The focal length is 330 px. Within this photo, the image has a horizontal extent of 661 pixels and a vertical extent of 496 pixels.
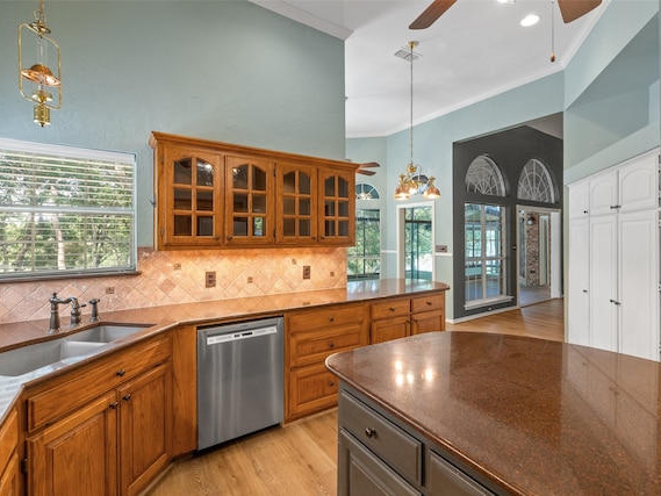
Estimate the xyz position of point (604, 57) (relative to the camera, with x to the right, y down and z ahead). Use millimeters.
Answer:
(2564, -1782, 3055)

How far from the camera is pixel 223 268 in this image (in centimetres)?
288

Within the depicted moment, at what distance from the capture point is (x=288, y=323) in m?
2.51

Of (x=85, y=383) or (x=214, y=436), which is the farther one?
(x=214, y=436)

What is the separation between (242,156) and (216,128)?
47 cm

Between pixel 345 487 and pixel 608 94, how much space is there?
4.66 m

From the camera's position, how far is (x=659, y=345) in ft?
8.16

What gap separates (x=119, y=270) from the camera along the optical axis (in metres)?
2.53

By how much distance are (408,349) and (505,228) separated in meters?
5.78

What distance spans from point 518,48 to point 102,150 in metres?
4.33

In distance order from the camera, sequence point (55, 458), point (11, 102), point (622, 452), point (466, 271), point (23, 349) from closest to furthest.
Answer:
1. point (622, 452)
2. point (55, 458)
3. point (23, 349)
4. point (11, 102)
5. point (466, 271)

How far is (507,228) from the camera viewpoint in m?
6.38

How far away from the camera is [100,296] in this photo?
2.40 m

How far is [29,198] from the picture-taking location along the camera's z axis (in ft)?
7.31

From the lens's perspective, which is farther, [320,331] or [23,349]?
[320,331]

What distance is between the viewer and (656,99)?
3352 millimetres

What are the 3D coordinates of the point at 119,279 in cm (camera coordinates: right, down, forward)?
(-153, 23, 246)

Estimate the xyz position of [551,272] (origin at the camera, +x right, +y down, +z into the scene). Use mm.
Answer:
(5230, 577, 7773)

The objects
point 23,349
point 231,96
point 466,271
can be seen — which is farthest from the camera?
point 466,271

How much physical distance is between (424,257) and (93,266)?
539cm

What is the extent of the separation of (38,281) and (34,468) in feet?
4.36

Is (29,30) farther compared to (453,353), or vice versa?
(29,30)

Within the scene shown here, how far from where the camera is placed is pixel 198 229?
2.52 meters
